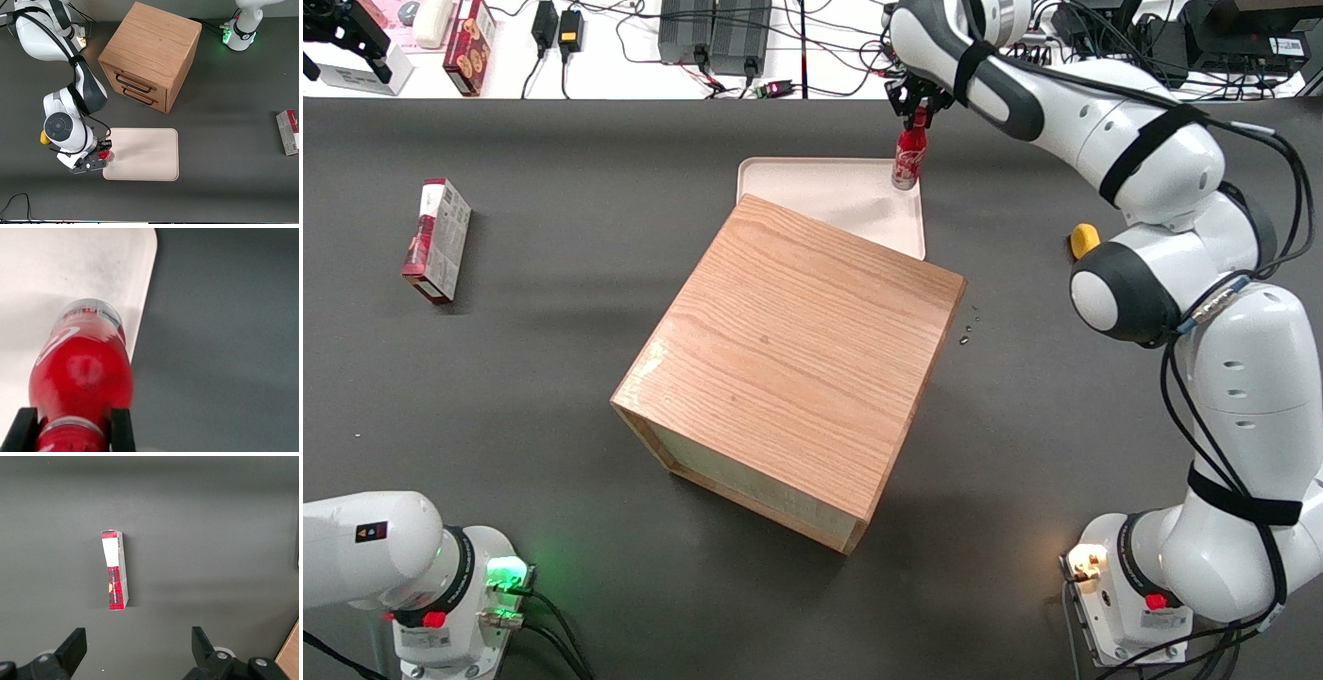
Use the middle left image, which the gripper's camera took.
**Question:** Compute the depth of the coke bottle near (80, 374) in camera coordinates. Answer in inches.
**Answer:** It's about 6.8 inches away.

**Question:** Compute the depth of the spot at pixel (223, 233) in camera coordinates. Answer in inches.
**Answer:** It's about 14.5 inches away.

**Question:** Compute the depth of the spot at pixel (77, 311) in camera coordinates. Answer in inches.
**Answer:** It's about 10.3 inches away.

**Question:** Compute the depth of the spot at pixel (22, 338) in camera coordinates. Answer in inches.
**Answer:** It's about 14.5 inches away.

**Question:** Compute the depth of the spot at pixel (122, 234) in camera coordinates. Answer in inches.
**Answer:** It's about 14.0 inches away.

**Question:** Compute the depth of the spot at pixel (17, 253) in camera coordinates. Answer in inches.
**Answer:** It's about 13.7 inches away.

